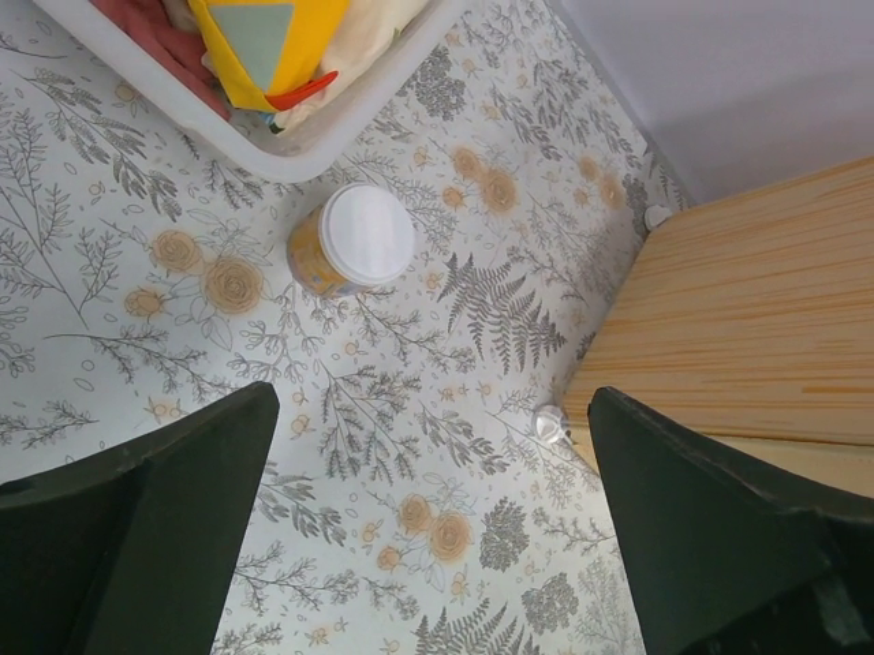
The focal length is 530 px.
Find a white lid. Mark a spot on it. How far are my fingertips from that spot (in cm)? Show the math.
Where the fingertips would meet: pixel (426, 401), depth ≈ 14.9 cm
White lid: pixel (365, 228), depth ≈ 33.6 cm
Ahead = object depth - fingertip depth = 33.6 - 14.9 = 18.7 cm
Right of the fingertips ≈ -4.3 cm
Down from the fingertips ≈ -8.6 cm
Total distance = √(ahead² + right² + down²) = √(18.7² + (-4.3)² + (-8.6)²) = 21.0 cm
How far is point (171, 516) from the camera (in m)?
0.096
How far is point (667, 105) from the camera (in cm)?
64.1
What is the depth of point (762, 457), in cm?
35.0
